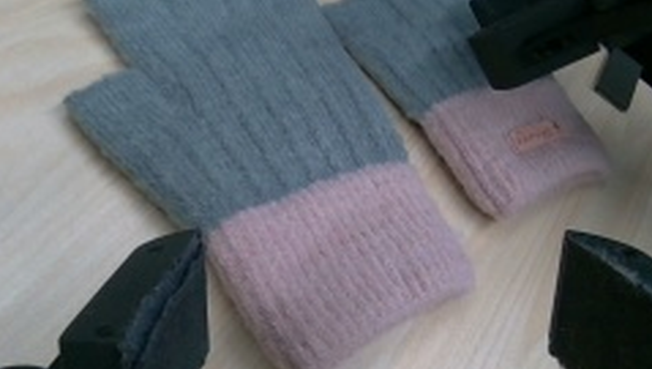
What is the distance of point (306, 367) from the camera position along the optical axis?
0.507ft

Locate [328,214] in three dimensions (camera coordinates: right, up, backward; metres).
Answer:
(0.001, -0.010, -0.185)

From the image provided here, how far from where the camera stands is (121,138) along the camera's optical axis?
18.3cm

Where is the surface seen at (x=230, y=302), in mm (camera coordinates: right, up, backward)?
(-29, -35, -175)

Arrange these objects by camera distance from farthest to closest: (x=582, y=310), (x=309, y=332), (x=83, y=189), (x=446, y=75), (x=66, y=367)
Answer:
(x=446, y=75), (x=83, y=189), (x=309, y=332), (x=582, y=310), (x=66, y=367)

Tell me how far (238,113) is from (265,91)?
15 millimetres

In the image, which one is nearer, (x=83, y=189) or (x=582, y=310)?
(x=582, y=310)

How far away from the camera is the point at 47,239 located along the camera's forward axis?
16.7 cm

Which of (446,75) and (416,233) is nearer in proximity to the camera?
(416,233)

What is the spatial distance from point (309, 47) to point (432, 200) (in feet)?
0.25

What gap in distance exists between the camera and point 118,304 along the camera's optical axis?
0.08m

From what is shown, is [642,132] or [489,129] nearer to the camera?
[489,129]

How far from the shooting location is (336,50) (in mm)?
238

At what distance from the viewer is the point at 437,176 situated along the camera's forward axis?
0.23 meters

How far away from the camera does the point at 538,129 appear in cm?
24.3

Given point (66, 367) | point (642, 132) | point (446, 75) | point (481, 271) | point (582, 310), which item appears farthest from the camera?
point (642, 132)

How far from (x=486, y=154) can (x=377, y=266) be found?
74 mm

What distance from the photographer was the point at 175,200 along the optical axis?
175 millimetres

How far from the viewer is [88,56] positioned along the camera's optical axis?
0.676 ft

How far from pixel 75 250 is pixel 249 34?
4.04 inches

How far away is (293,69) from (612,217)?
15.4 centimetres

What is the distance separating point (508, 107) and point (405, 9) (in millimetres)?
65

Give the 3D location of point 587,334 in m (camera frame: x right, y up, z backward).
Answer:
(0.041, -0.023, -0.089)
